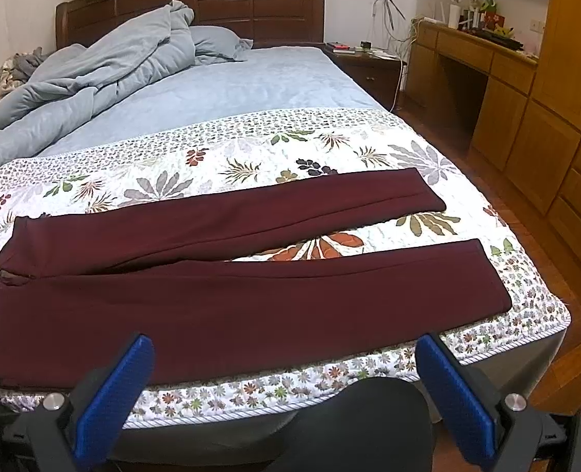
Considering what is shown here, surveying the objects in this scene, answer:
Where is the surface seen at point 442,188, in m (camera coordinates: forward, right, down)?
(0.596, 0.313, -0.099)

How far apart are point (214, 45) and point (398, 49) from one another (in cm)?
141.8

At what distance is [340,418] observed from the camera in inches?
10.79

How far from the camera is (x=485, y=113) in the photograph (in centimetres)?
145.9

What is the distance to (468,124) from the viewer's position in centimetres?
189.4

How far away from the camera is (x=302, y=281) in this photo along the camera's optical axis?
426mm

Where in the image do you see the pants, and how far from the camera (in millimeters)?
[232, 292], 410 millimeters

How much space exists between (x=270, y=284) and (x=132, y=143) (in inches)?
27.01

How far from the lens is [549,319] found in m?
0.388

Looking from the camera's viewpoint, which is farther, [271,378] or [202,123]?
[202,123]

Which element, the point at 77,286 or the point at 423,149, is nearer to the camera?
the point at 77,286

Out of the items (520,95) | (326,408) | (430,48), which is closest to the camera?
(326,408)

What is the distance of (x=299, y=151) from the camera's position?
695 millimetres

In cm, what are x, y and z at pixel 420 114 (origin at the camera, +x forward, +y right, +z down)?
(208.9, 96.6, -91.0)

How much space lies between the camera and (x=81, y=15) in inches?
54.13

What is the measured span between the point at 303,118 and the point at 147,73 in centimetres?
84.7

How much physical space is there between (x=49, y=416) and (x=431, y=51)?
7.983 ft

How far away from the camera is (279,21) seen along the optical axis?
1.701 m
